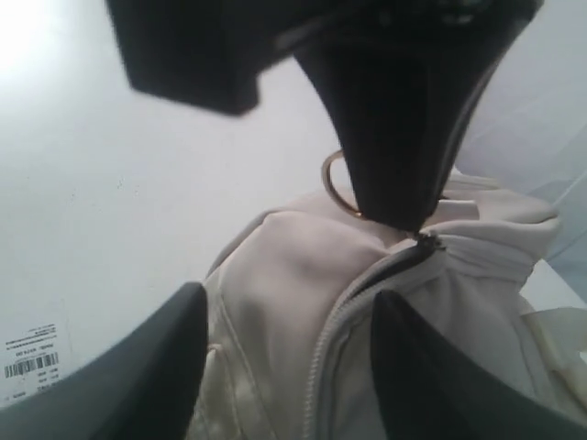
The barcode tag at (35,347) sits 25 cm from the gripper's fingertips.
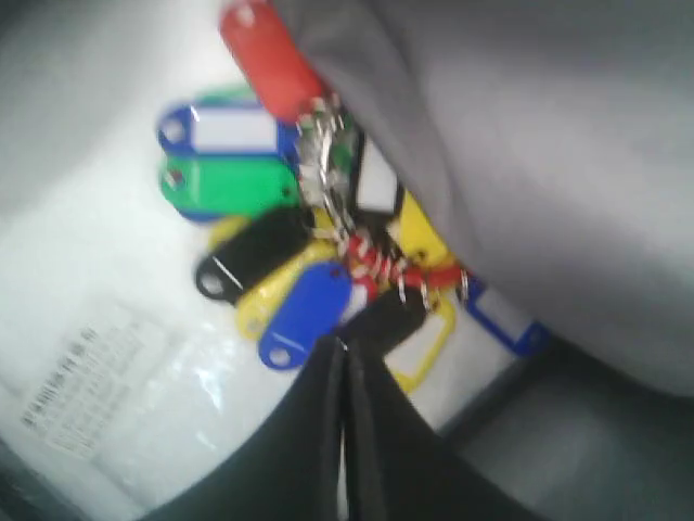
The barcode tag at (110,355) sits 11 cm from the gripper's fingertips.
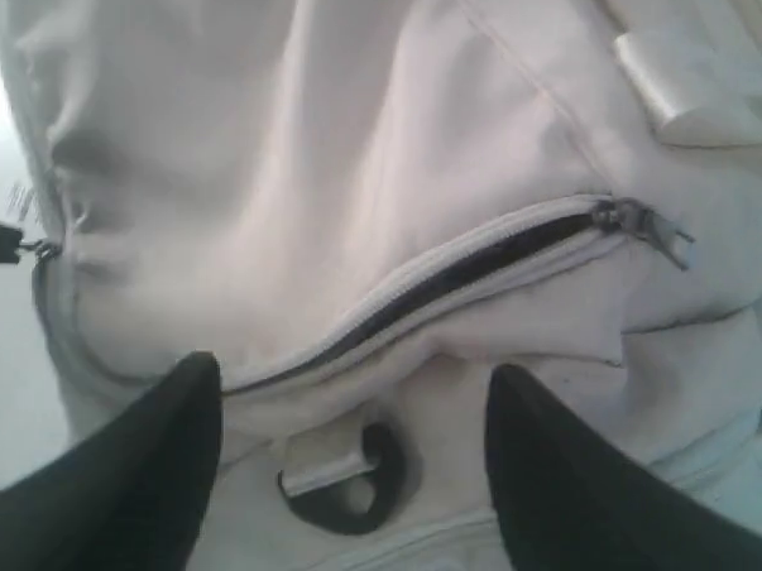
The bag at (247,119) sits 21 cm from the gripper's fingertips.
